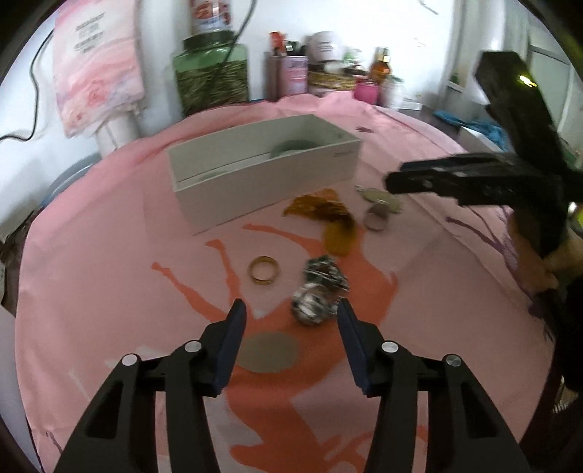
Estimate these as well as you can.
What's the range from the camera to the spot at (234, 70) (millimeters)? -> The range from the camera to the spot at (234, 70) is 251 millimeters.
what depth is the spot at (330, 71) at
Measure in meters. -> The estimated depth of the spot at (330, 71) from the camera is 0.341 meters.
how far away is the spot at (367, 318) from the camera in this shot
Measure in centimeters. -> Seen from the camera, the spot at (367, 318) lies at a depth of 13.7 centimeters.
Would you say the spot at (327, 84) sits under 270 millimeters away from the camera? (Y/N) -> N
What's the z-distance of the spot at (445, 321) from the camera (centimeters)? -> Along the camera's viewing axis, the spot at (445, 321) is 13.3 centimeters out.
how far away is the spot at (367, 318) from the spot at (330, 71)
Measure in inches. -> The 3D distance between the spot at (330, 71) and the spot at (367, 318) comes to 17.7 inches.
